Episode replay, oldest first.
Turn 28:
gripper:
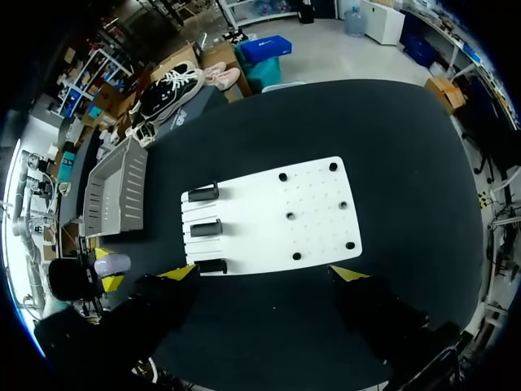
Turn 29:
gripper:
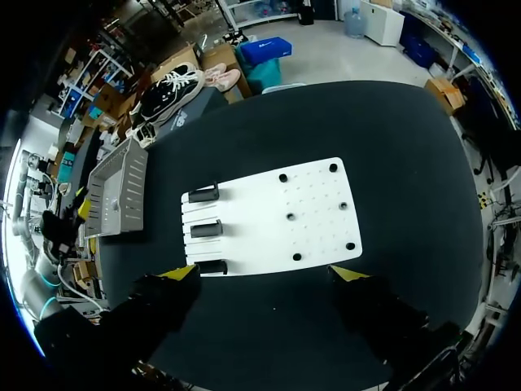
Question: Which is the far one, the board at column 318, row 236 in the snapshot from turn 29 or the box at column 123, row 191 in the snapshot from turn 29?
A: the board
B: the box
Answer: B: the box

